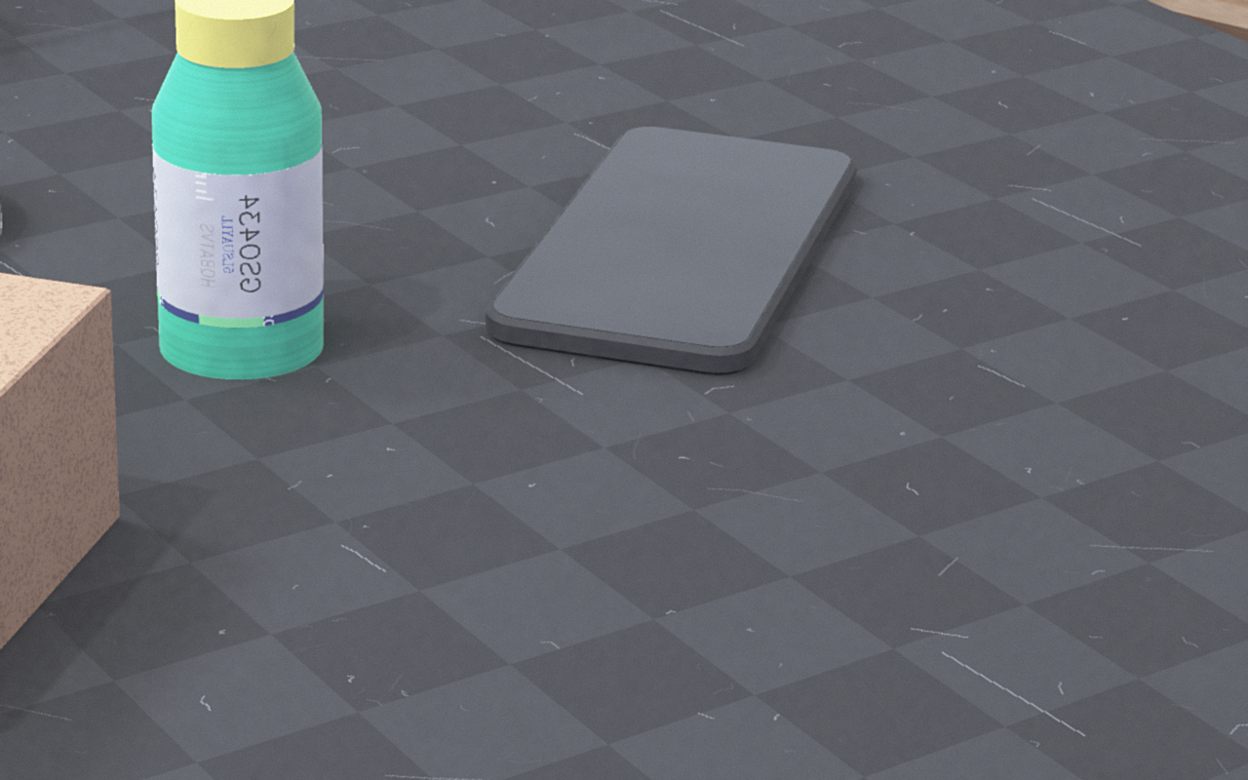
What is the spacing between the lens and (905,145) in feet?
3.344

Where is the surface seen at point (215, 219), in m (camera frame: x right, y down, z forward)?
(-0.105, -0.044, 0.832)

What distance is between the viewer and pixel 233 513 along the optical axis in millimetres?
785

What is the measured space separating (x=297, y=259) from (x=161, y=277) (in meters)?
0.037

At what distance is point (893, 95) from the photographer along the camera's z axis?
106.0cm

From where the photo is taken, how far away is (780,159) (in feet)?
3.225

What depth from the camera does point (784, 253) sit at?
3.013 feet

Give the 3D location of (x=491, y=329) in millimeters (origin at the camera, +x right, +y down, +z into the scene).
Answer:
(-36, -16, 877)

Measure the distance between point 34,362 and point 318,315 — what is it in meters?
0.153

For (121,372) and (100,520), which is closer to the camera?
(100,520)

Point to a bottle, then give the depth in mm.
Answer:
[238, 195], 829 mm

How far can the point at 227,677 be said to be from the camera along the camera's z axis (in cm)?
71.6

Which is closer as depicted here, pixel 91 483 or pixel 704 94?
pixel 91 483

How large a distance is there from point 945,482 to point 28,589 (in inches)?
9.06

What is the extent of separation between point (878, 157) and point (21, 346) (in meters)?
0.363

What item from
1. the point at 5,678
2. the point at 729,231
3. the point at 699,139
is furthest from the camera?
the point at 699,139

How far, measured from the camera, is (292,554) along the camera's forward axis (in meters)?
0.767

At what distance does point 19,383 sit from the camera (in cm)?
71.1
